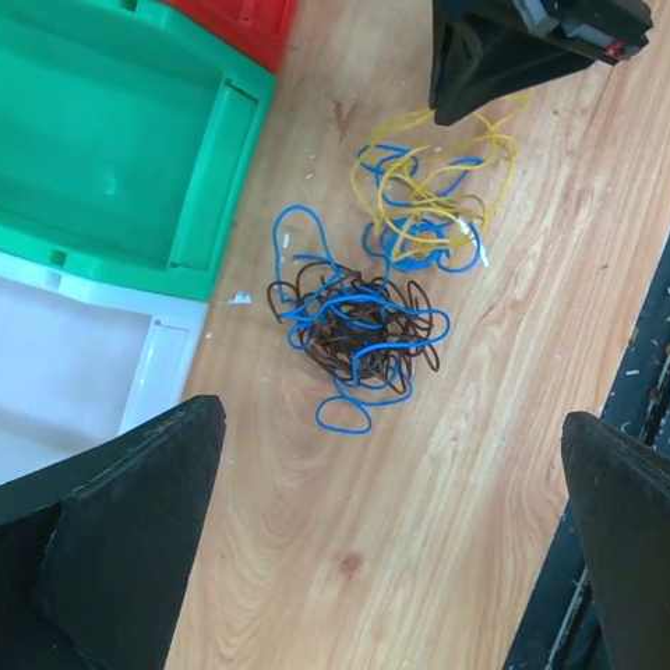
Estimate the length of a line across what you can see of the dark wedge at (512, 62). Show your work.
Actual size ~ 7.6 cm
Endpoints: (433, 62), (619, 62)
Size in pixels = 619 - 433 = 186 px
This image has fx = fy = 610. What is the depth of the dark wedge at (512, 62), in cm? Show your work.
Depth = focal length * actual size / size in pixels = 610 * 7.6 / 186 = 24.9 cm
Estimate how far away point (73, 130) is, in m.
0.33
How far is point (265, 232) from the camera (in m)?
0.34
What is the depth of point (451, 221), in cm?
34.7
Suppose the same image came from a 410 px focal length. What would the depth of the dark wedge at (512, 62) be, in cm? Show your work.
Depth = focal length * actual size / size in pixels = 410 * 7.6 / 186 = 16.8 cm
